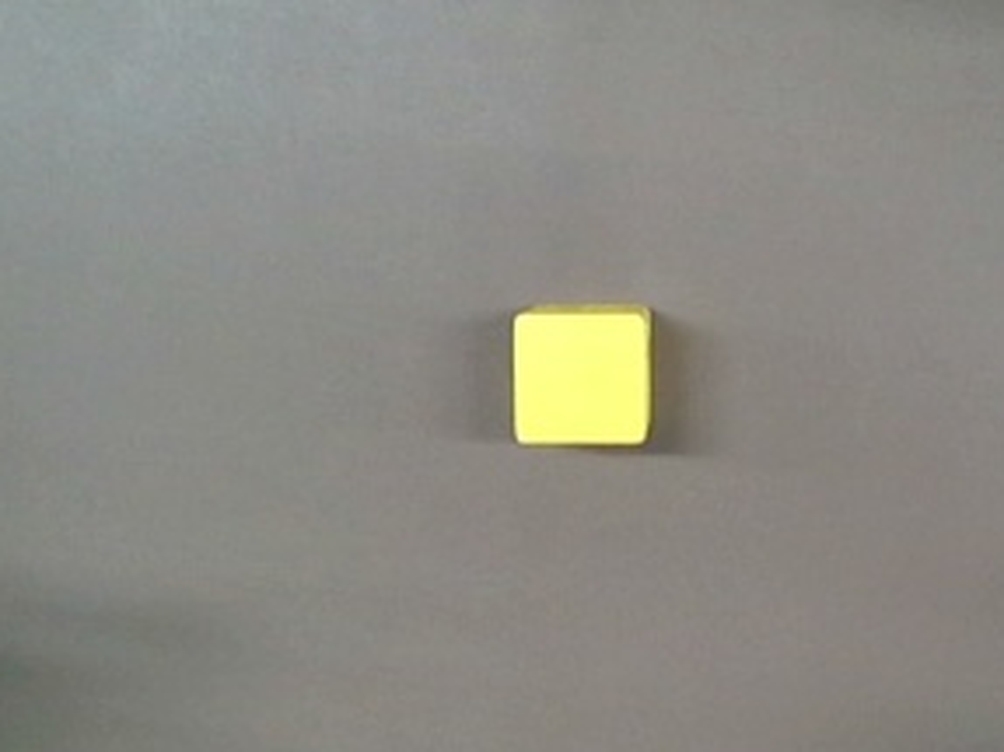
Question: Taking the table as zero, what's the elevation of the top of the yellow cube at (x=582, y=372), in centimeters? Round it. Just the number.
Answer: 5

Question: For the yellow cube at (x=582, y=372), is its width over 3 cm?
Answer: yes

